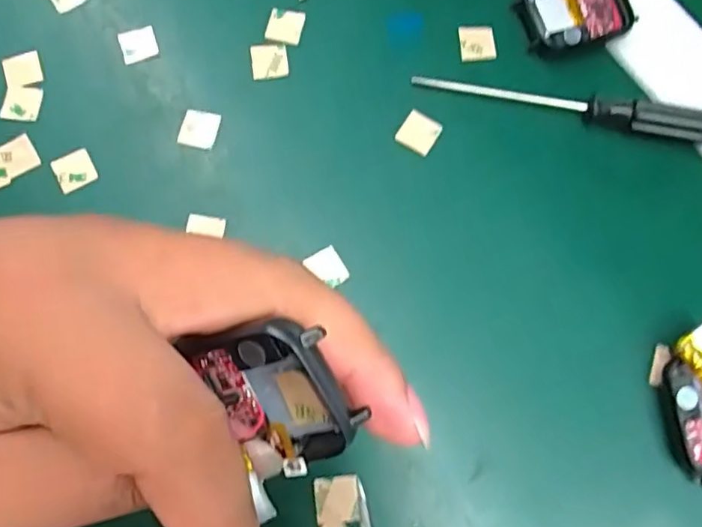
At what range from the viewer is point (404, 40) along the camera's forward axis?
0.863 feet

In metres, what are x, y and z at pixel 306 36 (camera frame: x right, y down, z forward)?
(-0.020, -0.102, 0.269)

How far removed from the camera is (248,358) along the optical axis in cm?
14.0

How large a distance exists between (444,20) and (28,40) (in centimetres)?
18.4

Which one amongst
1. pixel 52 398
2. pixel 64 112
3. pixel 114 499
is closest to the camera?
pixel 52 398

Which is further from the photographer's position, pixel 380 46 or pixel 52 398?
pixel 380 46

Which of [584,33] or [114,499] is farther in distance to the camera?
[584,33]

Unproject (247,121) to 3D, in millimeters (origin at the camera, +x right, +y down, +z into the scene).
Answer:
(-44, -61, 258)

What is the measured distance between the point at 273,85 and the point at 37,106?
0.10 meters

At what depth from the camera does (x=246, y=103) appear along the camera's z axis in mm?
260

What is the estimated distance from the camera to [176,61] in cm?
26.4

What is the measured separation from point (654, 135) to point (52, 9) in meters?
0.27

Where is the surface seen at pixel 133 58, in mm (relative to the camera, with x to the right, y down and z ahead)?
(-95, -90, 263)

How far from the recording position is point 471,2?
272mm

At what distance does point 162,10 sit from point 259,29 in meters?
0.05

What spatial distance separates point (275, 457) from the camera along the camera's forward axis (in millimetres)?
146

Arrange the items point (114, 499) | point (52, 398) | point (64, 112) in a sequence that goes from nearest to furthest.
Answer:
point (52, 398) < point (114, 499) < point (64, 112)

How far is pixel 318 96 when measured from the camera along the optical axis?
10.29 inches

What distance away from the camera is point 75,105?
0.26 m

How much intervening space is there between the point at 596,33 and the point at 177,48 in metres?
0.18

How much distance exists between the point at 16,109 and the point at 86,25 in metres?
0.05

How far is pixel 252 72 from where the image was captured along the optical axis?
0.26m
